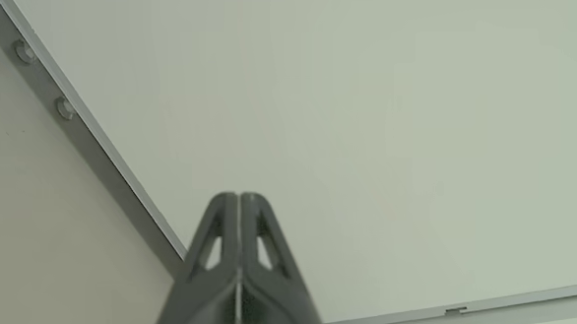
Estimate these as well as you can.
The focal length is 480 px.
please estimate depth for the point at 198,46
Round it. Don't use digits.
Sixty centimetres
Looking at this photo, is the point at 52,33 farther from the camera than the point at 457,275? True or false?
False
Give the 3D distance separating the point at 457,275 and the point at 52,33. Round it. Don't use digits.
Seventy-two centimetres
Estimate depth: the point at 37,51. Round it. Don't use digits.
Sixty-two centimetres
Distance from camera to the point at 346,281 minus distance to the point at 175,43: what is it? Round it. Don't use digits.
Twenty-four centimetres
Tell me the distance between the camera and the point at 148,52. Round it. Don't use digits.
Sixty-one centimetres
